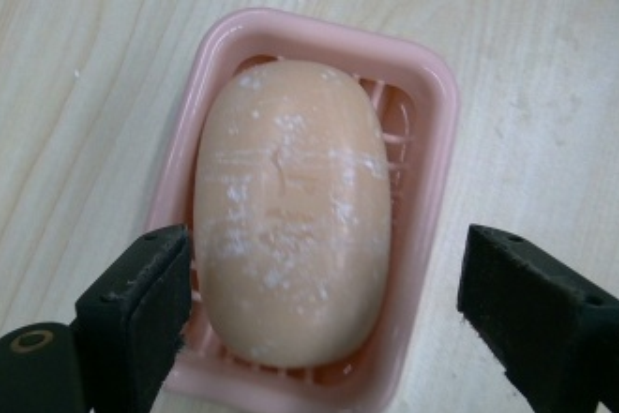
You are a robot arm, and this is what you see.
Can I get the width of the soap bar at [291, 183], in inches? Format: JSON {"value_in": 2.2}
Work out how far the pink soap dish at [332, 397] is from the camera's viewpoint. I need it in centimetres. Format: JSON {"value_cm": 12.2}
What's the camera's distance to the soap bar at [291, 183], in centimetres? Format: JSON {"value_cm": 11.0}
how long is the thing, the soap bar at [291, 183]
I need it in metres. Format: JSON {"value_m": 0.089}
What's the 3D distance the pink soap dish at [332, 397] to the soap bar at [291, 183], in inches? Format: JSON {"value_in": 2.6}
